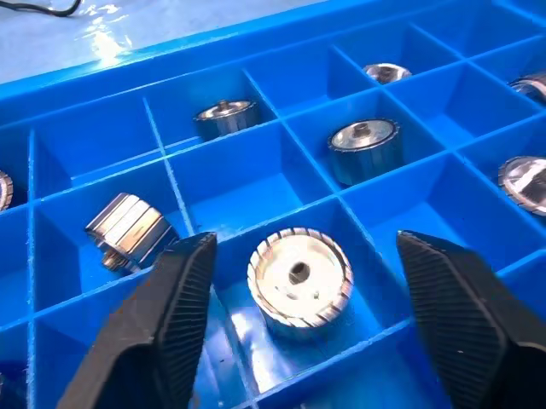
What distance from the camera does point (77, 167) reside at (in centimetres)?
17.9

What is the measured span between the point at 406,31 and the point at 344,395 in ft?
0.66

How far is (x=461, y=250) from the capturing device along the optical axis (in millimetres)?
80

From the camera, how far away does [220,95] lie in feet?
0.62

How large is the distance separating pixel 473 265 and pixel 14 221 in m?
0.16

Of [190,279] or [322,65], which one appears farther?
[322,65]

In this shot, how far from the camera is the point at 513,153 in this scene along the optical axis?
165mm

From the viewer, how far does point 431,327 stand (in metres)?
0.08

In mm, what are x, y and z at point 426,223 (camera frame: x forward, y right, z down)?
(162, 78, 10)

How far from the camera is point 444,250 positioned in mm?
80

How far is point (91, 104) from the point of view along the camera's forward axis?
0.527ft

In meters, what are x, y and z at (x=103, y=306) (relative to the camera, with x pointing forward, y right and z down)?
(0.116, -0.056, 0.036)

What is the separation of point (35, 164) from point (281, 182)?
0.12m

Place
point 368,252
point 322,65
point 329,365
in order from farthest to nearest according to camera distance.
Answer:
point 322,65, point 368,252, point 329,365

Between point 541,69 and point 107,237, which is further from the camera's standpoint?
point 541,69

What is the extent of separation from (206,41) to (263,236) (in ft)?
0.34

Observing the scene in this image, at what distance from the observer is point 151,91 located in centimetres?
17.0

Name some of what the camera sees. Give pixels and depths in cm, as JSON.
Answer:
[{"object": "roller", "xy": [299, 276], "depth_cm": 12.2}]
